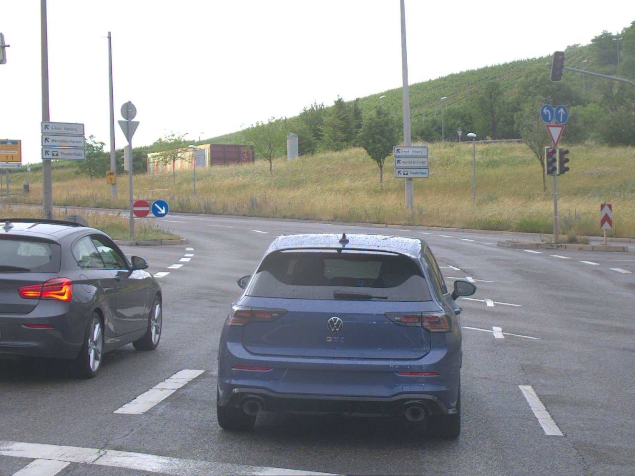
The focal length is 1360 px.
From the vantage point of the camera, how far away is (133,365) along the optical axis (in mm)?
13849

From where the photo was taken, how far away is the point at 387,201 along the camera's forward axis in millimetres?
71614

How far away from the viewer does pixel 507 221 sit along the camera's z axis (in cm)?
5675

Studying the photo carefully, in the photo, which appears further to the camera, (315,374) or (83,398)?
(83,398)

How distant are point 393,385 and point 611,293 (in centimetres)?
1703

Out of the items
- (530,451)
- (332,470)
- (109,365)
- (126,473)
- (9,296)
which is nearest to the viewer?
(126,473)

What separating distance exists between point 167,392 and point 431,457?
3.61 meters

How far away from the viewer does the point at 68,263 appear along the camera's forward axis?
12.1 metres

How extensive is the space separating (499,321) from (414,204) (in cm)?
4874

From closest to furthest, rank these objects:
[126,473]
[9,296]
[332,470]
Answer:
[126,473]
[332,470]
[9,296]

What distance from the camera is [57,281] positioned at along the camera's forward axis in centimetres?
1191

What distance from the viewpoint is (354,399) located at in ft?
29.2

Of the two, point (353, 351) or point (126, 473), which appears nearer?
point (126, 473)

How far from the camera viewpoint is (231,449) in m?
9.15

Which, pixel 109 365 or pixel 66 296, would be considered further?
pixel 109 365

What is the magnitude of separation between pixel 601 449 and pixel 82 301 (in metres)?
4.85

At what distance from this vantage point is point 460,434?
9.12 m

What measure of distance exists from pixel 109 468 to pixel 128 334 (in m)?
5.38

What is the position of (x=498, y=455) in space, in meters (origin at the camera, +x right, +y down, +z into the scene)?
(1.21, 1.44, 9.09)

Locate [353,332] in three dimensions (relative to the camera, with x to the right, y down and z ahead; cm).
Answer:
(23, 61, 890)

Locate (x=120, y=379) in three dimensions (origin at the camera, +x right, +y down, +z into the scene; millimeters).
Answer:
(-1854, 1327, 12783)

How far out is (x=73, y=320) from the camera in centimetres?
1199

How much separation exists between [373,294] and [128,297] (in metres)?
5.08
